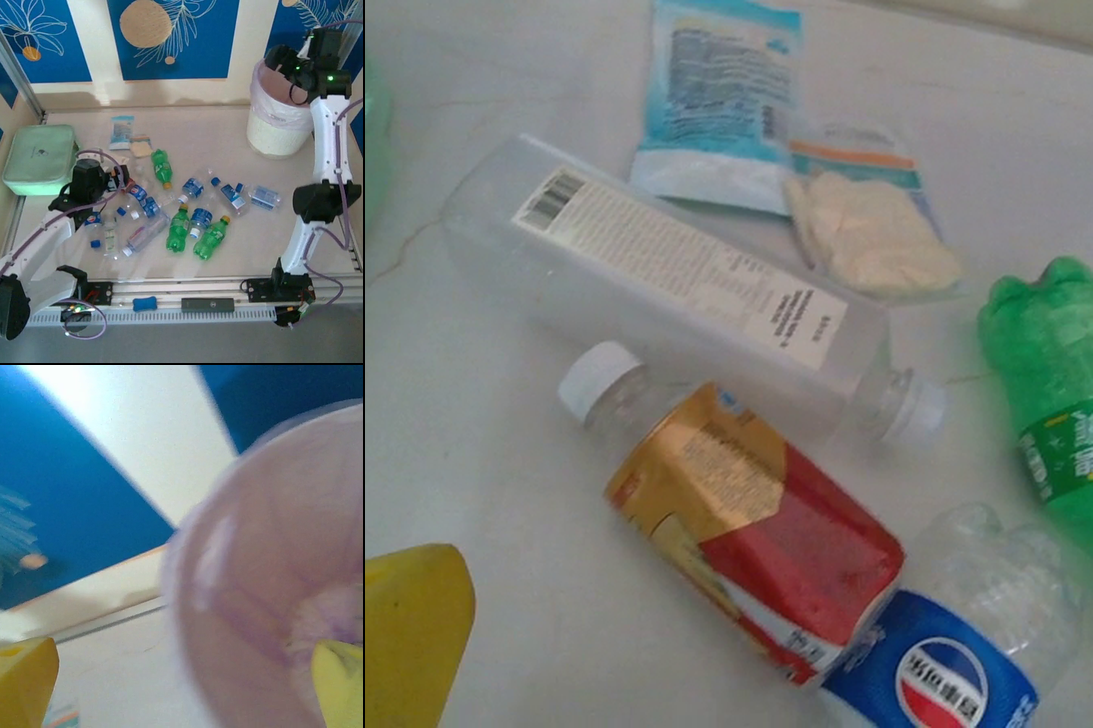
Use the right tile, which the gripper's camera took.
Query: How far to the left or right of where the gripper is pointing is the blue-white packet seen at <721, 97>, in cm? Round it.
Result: Left by 3 centimetres
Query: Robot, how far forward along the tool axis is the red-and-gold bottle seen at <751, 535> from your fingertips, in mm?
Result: 80 millimetres
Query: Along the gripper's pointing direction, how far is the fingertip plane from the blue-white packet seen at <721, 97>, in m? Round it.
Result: 0.30 metres
